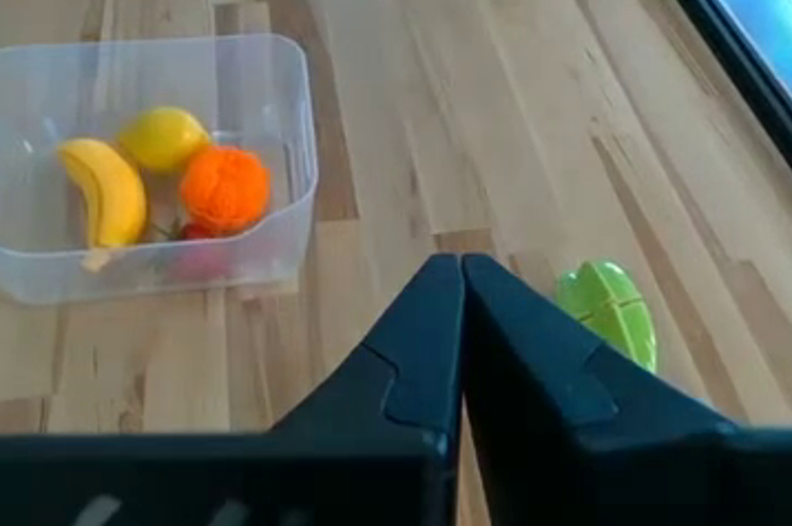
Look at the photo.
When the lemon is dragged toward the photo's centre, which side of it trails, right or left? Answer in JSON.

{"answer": "left"}

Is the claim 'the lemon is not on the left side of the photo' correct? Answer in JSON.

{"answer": "no"}

